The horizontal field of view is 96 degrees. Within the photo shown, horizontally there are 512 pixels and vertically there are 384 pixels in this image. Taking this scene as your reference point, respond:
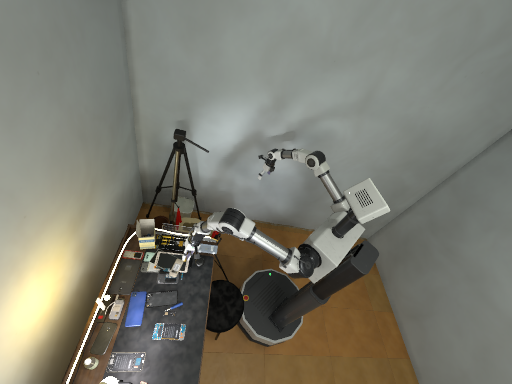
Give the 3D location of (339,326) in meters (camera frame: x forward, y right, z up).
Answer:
(2.178, 0.790, -1.272)

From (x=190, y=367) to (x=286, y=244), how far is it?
166.1 cm

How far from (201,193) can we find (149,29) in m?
1.384

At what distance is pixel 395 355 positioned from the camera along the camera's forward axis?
215.8 centimetres

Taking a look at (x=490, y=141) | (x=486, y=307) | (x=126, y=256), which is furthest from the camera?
(x=490, y=141)

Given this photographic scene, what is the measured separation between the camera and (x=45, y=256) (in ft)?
3.170

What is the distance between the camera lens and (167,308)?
3.973 feet

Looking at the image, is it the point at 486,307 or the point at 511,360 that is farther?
the point at 486,307

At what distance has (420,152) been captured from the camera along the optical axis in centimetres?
192.6

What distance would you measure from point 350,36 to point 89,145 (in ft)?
4.956

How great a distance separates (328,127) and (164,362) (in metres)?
1.742

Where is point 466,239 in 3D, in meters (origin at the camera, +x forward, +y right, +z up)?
(1.912, 1.747, -0.394)

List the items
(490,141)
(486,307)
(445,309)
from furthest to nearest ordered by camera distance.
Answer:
(445,309), (490,141), (486,307)

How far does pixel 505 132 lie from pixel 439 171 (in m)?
0.491

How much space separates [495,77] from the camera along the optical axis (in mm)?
1468

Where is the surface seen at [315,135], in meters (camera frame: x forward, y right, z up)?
(1.794, 0.463, 0.440)

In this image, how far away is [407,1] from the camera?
1180 millimetres

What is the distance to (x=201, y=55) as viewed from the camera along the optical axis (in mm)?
1365

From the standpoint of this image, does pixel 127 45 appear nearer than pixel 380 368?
Yes

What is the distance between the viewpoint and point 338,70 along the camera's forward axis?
1432 mm

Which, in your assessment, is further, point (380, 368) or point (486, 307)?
point (380, 368)

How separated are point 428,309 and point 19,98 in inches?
118.32

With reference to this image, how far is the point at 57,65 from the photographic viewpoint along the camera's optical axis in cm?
82.4
